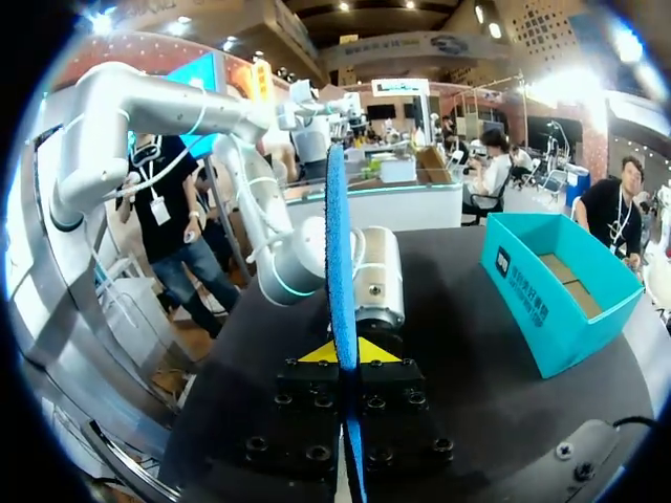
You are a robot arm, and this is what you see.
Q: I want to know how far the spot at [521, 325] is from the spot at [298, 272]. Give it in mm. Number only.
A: 419
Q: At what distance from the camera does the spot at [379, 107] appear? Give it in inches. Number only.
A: 216.2
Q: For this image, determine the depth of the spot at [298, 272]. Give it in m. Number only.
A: 0.323
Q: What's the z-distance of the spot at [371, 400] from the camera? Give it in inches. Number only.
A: 2.7
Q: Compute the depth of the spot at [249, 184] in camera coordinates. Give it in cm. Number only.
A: 38.9
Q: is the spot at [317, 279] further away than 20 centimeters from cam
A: Yes
